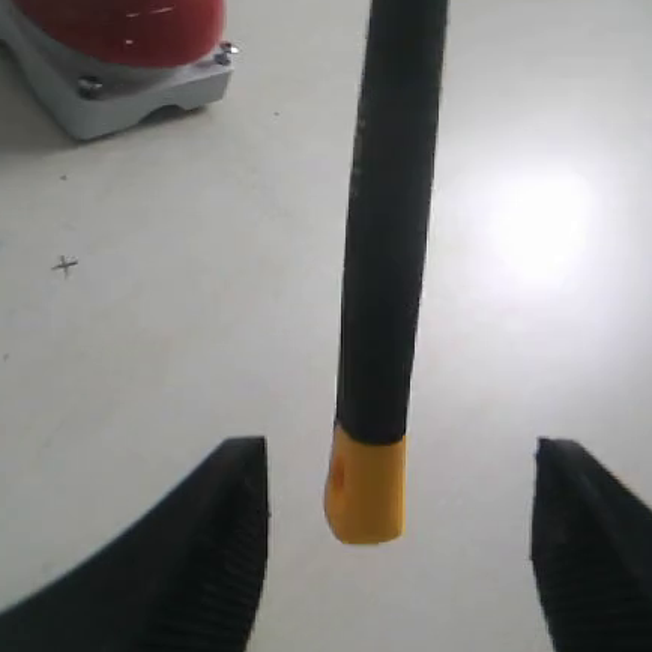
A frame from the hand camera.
- How much more forward travel do the fingers need to be level with the red button?
- ~21.5 centimeters
- Q: lateral offset of the red button from the end effector's fingertips.
- 11.2 centimeters left
- State the up/down offset of the red button from the gripper's pointing line in the end effector's frame.
- 7.1 centimeters up
